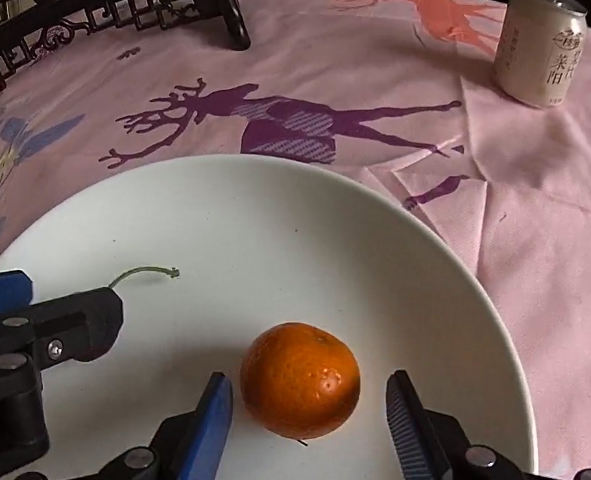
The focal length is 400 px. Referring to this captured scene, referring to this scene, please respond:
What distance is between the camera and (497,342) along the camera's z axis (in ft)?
0.400

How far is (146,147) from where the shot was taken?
24.6cm

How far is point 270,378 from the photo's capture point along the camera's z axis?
0.115 metres

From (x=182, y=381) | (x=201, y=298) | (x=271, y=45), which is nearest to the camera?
(x=182, y=381)

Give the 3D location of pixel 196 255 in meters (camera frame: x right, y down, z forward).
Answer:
(-0.046, 0.007, 0.182)

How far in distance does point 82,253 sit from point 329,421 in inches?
5.63

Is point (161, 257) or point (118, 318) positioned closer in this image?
point (118, 318)

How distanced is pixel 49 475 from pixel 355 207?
0.180 m

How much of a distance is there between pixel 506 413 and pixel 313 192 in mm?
119

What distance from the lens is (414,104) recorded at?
0.255 meters

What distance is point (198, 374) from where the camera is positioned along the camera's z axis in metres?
0.153

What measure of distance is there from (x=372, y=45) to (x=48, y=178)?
0.279 m

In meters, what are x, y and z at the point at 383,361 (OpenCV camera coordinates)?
(0.034, 0.047, 0.147)

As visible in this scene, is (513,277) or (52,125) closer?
(513,277)

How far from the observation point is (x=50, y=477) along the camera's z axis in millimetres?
127

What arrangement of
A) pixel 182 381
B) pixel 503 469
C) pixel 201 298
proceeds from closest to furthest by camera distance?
pixel 503 469, pixel 182 381, pixel 201 298

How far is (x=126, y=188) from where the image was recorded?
18.4 centimetres

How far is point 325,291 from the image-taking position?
16.7cm

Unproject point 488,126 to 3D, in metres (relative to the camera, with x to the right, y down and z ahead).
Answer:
(0.127, -0.079, 0.238)

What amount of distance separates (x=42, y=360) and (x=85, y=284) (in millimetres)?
98

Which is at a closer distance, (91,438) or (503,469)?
(503,469)

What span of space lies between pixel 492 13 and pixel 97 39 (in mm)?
465

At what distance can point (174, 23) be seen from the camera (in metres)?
0.366
